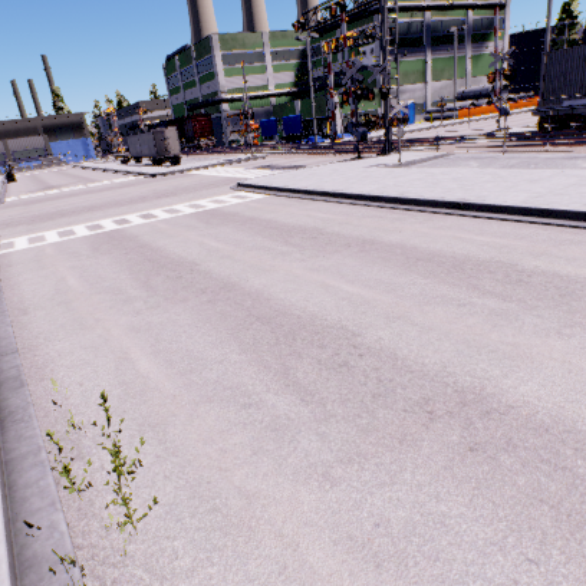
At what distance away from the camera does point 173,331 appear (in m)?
7.34

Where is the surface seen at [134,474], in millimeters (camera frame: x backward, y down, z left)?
(-4230, 1720, 1503)

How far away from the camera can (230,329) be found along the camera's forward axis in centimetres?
713

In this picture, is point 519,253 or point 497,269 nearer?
point 497,269

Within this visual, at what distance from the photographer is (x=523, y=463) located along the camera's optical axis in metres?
3.87

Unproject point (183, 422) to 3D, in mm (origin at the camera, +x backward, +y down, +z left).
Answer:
(-4929, 1424, 1204)

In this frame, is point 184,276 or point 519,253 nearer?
point 519,253

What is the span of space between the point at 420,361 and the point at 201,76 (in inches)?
3005

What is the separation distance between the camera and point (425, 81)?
6575cm

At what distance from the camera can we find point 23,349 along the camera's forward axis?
732cm

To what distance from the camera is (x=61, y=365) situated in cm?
661

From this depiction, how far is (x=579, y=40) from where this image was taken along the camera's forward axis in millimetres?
82983

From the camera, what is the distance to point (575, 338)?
5.71 m

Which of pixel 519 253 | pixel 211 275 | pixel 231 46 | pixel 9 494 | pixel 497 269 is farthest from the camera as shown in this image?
pixel 231 46

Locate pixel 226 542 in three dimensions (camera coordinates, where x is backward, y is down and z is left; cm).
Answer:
(-341, 190, 51)

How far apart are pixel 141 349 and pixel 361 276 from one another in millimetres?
4219

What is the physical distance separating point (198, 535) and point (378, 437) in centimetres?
185

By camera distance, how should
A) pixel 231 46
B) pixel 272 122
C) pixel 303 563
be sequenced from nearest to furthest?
pixel 303 563
pixel 272 122
pixel 231 46

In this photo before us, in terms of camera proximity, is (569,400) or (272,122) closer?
(569,400)

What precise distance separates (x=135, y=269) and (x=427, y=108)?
215 ft

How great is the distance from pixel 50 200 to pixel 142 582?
106 feet

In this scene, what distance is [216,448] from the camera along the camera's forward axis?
4.46 meters

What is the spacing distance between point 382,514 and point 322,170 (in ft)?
73.1
